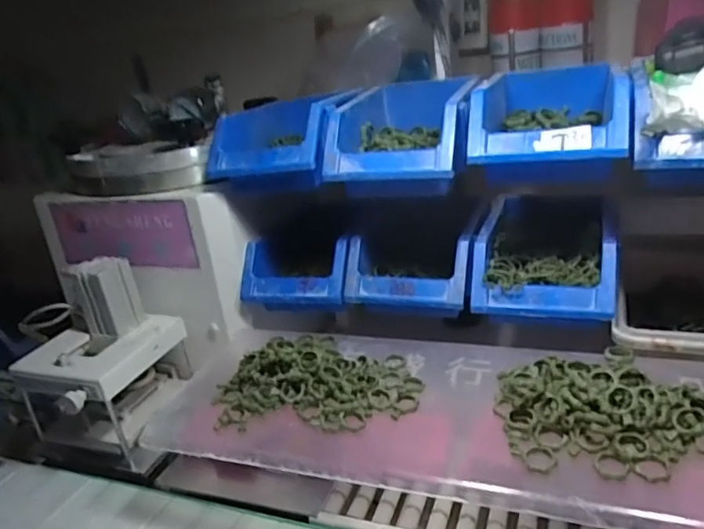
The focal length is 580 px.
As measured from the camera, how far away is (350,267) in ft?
1.912

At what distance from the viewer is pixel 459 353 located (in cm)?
51.2

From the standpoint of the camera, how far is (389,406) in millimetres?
453

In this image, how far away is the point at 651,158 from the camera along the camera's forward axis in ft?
1.413

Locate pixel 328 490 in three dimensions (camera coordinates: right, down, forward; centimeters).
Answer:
(-2.2, 20.4, 52.0)

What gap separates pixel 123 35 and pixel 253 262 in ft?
2.034

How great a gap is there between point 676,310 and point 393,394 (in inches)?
12.94

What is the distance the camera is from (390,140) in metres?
0.590

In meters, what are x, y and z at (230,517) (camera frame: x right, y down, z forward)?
(-0.105, 0.220, 0.501)

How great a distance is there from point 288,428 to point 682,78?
406 millimetres

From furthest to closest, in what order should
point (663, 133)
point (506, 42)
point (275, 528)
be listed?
point (506, 42), point (275, 528), point (663, 133)

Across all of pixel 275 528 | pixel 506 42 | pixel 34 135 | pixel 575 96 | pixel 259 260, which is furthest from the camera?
pixel 34 135

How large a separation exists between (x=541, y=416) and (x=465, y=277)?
163 mm

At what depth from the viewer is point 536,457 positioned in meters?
0.381

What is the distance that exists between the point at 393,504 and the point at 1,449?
478 millimetres

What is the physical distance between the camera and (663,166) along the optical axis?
428 mm

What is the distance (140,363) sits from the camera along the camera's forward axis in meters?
0.588

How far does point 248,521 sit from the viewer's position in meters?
0.492

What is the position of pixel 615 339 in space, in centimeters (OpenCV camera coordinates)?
(22.1, 6.3, 48.2)

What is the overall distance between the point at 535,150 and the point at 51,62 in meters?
0.928

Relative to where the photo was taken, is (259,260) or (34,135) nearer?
(259,260)

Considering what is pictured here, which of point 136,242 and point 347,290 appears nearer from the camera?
point 347,290

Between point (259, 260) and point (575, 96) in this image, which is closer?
point (575, 96)
